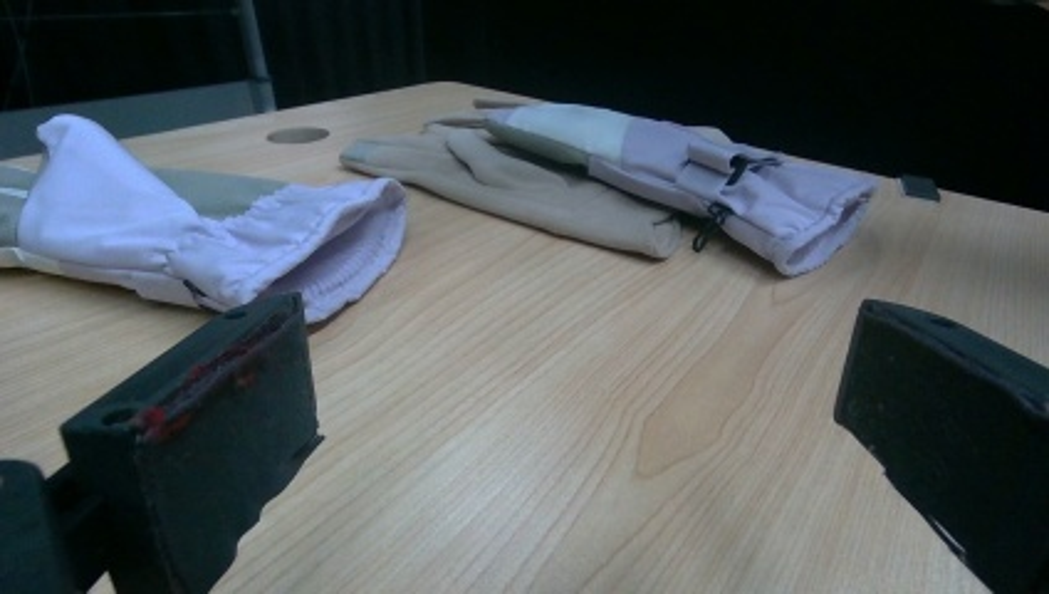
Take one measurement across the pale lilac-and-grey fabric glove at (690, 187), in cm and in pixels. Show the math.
Physical size: about 23.1 cm
Edges: (490, 133), (852, 232)
Apparent size = sqrt((852 - 490)^2 + (232 - 133)^2) = 375 px
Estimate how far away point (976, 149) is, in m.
0.414
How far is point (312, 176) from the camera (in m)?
0.367
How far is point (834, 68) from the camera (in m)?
0.469
